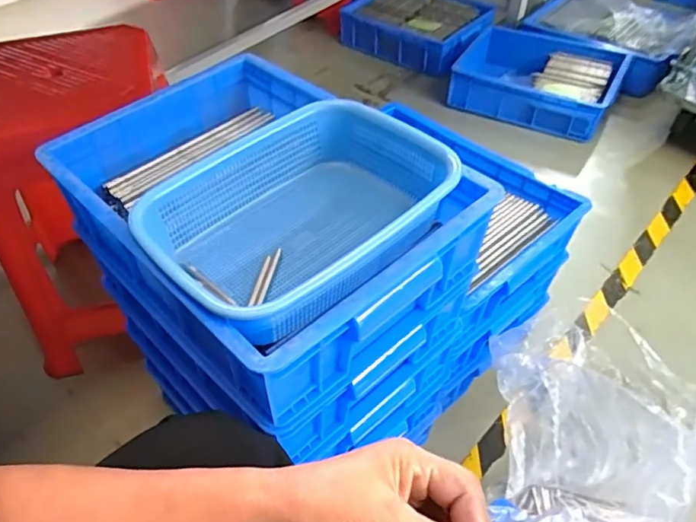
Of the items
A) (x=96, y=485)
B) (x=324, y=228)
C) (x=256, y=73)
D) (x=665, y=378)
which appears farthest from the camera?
(x=665, y=378)

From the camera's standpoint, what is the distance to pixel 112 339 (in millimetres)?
940

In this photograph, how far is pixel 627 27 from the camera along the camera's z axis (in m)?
1.684

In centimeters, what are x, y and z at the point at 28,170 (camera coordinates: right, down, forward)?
(-44.0, -12.3, 71.1)

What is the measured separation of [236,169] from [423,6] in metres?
1.553

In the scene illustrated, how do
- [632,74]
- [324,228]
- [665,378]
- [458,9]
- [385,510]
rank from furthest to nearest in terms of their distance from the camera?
[458,9], [632,74], [665,378], [324,228], [385,510]

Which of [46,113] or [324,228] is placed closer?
[324,228]

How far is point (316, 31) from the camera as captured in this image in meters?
1.801

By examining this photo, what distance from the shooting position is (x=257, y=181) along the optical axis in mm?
595

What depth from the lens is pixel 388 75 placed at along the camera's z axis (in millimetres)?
1737

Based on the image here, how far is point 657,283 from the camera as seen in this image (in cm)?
113.0

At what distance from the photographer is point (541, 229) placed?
32.46 inches

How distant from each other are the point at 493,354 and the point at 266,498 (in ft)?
2.133

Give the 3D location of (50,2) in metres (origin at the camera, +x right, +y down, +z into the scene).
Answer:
(-1.124, -0.960, 2.027)

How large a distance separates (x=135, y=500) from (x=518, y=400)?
691mm

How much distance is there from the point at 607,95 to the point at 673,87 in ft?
0.451

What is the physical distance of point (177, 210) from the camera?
526 mm

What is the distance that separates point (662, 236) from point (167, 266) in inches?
45.34

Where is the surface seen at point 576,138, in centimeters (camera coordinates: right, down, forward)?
(57.8, -30.5, 148.7)

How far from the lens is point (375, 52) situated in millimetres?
1854

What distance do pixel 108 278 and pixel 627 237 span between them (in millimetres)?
1064

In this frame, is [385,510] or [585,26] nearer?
[385,510]

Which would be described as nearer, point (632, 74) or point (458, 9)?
point (632, 74)
